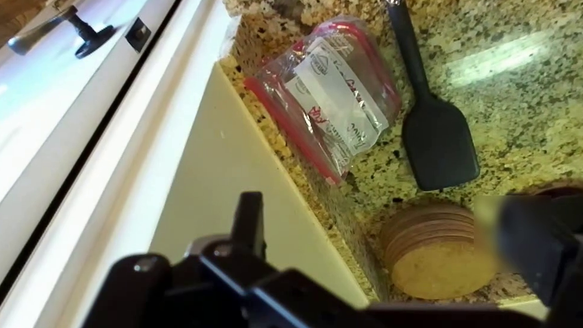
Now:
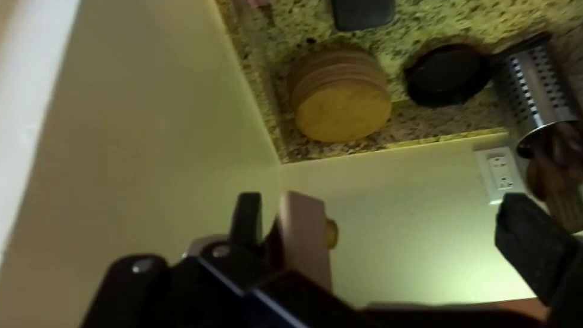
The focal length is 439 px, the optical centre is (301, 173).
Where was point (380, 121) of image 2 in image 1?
[486, 275]
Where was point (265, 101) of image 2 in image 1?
[355, 265]
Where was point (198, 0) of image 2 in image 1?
[278, 190]
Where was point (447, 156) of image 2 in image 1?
hidden
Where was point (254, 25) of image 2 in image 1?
[340, 192]
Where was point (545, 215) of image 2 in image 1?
on the gripper
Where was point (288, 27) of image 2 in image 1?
[373, 190]
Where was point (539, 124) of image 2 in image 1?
out of view
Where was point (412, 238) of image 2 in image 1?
out of view
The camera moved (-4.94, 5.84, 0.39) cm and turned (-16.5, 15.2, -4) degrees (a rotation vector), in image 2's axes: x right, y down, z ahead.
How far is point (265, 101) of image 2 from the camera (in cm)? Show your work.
Same point in image 1: (355, 265)
Lens distortion: small
Corrected for the turn = (355, 265) rotated by (16.5, -15.2, 4) degrees = (235, 136)
Parallax in y = 136 − 101 = 35 px
Pixels from centre = 136 − 173 = -37 px
Depth = (focal length × move down − pixels from centre × move ahead) / parallax = (439 × 5.84 − (-37) × 0.39) / 35 = (2563.76 − (-14.43)) / 35 = 2578.19 / 35 = 73.7 cm
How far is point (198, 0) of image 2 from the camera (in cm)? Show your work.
Same point in image 1: (278, 190)
Lens distortion: small
Corrected for the turn = (278, 190) rotated by (16.5, -15.2, 4) degrees = (157, 52)
Parallax in y = 52 − 0 = 52 px
Pixels from centre = 52 − 173 = -121 px
Depth = (focal length × move down − pixels from centre × move ahead) / parallax = (439 × 5.84 − (-121) × 0.39) / 52 = (2563.76 − (-47.19)) / 52 = 2610.95 / 52 = 50.2 cm
